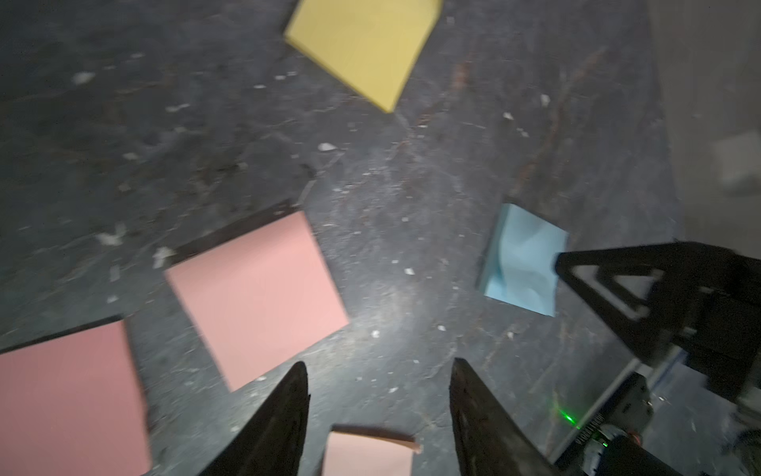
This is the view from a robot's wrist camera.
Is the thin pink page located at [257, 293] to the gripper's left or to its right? left
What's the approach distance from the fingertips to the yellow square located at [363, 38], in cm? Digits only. 13.9
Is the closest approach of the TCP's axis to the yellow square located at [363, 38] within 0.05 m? No
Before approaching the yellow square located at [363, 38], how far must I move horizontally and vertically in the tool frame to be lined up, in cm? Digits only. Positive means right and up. (-1.0, 11.2)
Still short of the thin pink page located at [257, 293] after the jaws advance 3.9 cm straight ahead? Yes
